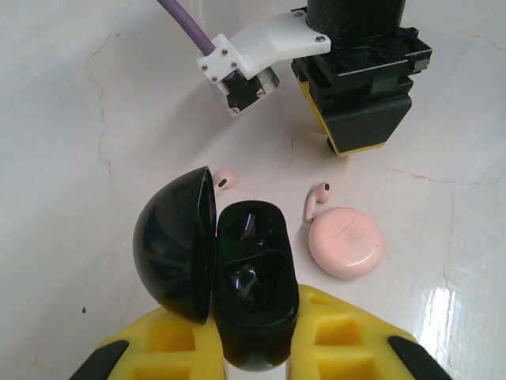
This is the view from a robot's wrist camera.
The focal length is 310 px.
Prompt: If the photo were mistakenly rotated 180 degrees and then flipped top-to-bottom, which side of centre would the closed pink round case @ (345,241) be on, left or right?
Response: left

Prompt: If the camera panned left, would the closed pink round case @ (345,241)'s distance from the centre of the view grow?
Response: yes

